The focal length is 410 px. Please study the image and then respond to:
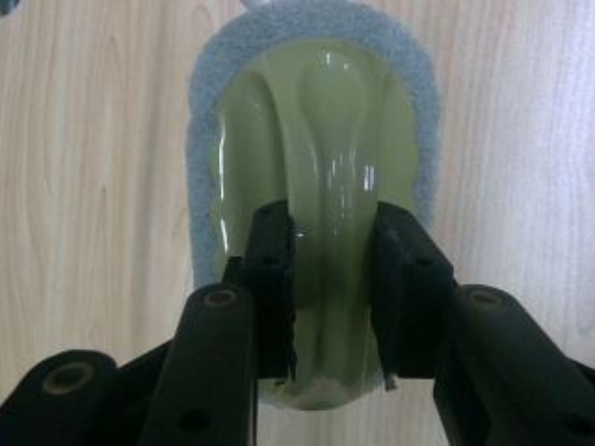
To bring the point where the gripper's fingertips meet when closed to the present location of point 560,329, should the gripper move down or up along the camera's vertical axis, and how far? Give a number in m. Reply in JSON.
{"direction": "down", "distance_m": 0.044}

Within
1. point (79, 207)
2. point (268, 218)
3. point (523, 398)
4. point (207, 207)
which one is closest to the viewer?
point (523, 398)

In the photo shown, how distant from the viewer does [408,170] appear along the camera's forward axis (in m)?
0.121

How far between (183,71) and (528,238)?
0.213 metres

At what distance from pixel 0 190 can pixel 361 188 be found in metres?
0.303

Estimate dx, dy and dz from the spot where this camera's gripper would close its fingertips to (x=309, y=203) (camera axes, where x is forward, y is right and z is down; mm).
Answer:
(-17, -5, -12)

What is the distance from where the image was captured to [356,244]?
9.7 centimetres

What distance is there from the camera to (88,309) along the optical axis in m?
0.274

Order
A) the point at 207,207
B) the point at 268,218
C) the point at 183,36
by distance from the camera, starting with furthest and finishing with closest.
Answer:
the point at 183,36, the point at 207,207, the point at 268,218

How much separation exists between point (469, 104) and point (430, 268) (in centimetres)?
15.5

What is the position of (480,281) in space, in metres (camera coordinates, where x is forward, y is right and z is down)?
(0.204, 0.092, 0.030)

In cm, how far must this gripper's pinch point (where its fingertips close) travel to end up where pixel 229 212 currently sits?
3.1

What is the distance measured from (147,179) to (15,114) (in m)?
0.121

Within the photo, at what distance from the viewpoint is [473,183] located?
20.2 centimetres

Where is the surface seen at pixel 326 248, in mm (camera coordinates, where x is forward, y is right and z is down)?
(97, 7, 6)

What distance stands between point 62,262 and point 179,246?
3.74 inches

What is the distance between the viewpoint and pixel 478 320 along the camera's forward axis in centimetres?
6.6

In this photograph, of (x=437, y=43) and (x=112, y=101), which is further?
(x=112, y=101)

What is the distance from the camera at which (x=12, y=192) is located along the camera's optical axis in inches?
11.32

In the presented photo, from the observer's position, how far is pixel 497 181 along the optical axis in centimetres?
19.9

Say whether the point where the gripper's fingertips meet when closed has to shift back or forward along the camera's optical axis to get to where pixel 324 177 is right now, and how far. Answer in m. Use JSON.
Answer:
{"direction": "back", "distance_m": 0.017}

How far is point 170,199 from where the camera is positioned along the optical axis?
251 mm

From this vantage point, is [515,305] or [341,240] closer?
[515,305]

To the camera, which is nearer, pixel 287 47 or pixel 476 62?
pixel 287 47

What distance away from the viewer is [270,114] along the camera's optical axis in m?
0.108

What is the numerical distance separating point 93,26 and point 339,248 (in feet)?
0.843

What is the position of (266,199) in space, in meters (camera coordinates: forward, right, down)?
(0.118, -0.009, -0.007)
